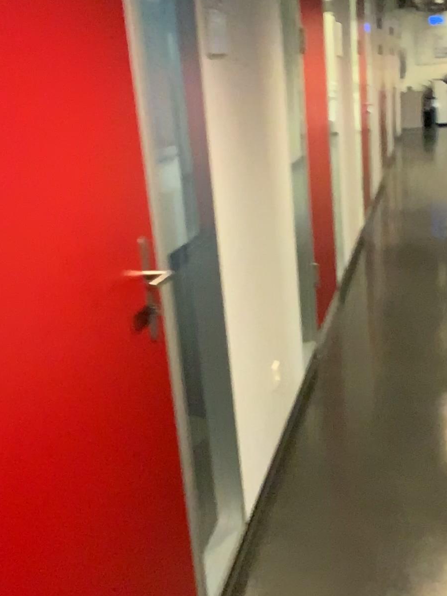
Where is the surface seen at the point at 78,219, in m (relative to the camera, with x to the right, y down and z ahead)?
(-0.24, -0.13, 1.35)

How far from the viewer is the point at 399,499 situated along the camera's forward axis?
8.97ft

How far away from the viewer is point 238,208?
249 centimetres

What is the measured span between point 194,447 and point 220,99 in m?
1.01

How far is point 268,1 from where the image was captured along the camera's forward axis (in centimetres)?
297

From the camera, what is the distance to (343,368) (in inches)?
156

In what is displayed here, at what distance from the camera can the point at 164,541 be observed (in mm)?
1722

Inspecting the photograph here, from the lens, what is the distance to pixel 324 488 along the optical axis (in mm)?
2850

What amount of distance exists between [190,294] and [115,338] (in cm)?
59

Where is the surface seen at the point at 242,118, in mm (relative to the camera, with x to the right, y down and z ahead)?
(62, -574, 2562)

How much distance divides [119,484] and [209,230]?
92 centimetres

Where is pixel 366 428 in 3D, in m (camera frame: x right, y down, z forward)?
(0.59, 0.54, 3.29)

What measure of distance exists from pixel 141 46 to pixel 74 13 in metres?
0.58

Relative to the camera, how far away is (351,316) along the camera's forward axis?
4.80 meters

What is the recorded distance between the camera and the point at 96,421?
1397mm

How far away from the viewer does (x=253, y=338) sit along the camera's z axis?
2640mm
